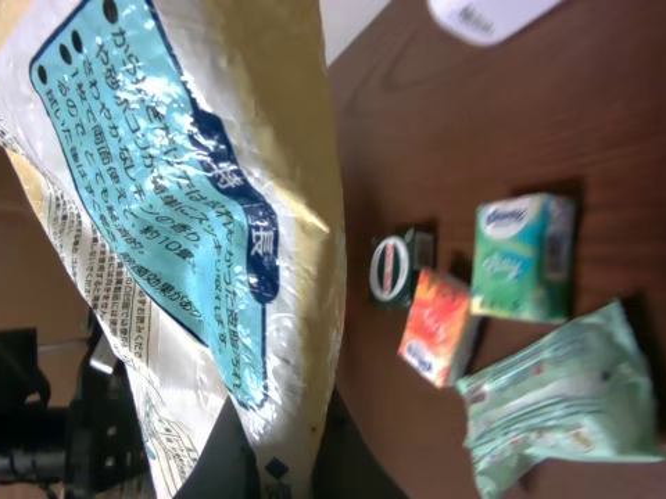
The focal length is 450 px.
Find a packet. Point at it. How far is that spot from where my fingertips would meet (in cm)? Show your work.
Where the fingertips would meet: at (268, 412), depth ≈ 9.5 cm
Packet: at (558, 402), depth ≈ 21.8 cm
Ahead = object depth - fingertip depth = 21.8 - 9.5 = 12.3 cm
Right of the fingertips ≈ 14.2 cm
Down from the fingertips ≈ 4.1 cm
Distance = √(ahead² + right² + down²) = √(12.3² + 14.2² + 4.1²) = 19.2 cm
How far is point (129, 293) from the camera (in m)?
0.148
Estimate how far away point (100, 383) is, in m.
0.364
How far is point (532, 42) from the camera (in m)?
0.313
